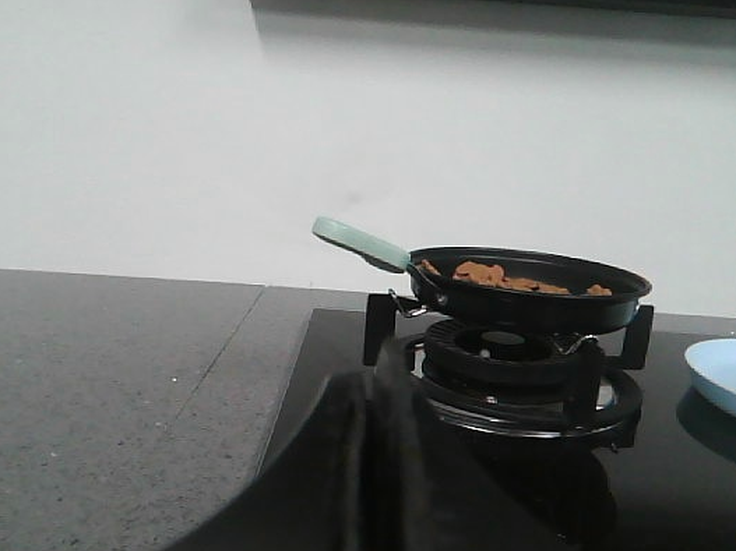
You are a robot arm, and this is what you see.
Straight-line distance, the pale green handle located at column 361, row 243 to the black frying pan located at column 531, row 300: 0.103 m.
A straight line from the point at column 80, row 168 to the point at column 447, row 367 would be 0.479 m long.
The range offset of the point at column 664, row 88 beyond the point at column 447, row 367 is 0.252 m.
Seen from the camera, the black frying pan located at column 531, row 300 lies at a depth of 0.392 m.
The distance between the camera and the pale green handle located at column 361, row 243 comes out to 0.391 m.
